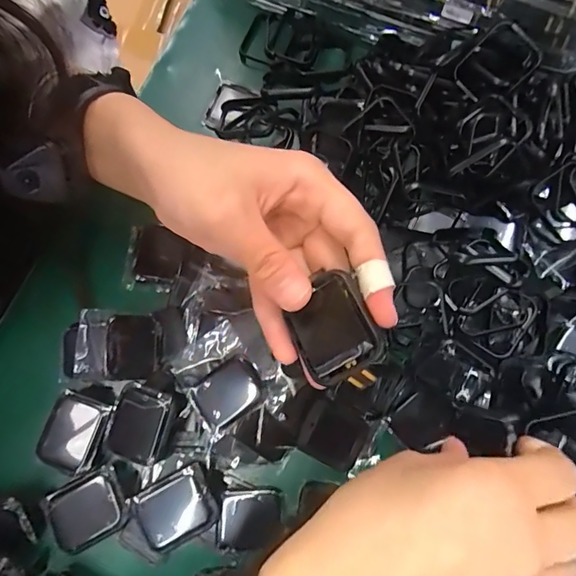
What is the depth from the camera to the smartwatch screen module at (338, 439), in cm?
27.0
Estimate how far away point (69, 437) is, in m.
0.262
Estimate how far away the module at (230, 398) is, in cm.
27.0
